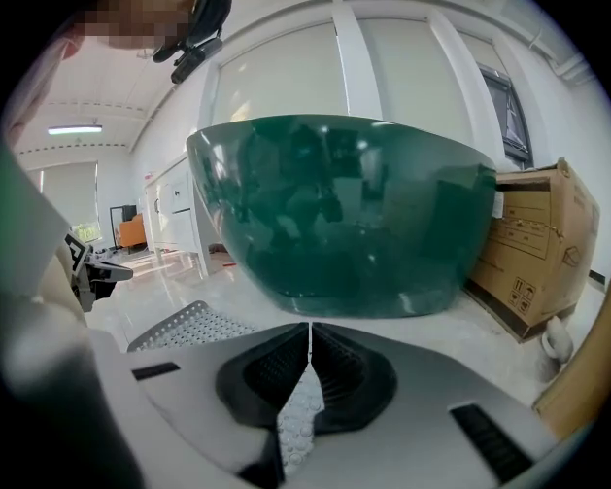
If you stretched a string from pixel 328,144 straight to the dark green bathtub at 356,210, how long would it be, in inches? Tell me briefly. About 6.1 in, straight-line.
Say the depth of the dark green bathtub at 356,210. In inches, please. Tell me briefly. 12.3 in or so.
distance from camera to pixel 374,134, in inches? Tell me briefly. Looks like 9.8 in.
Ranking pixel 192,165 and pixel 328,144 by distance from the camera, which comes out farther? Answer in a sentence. It's pixel 192,165.
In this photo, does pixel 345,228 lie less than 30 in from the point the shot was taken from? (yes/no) yes
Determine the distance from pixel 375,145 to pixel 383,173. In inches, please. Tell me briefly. About 2.4 in.
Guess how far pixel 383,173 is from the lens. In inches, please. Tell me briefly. Looks like 10.7 in.
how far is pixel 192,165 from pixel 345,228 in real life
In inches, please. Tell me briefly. Looks like 20.4 in.
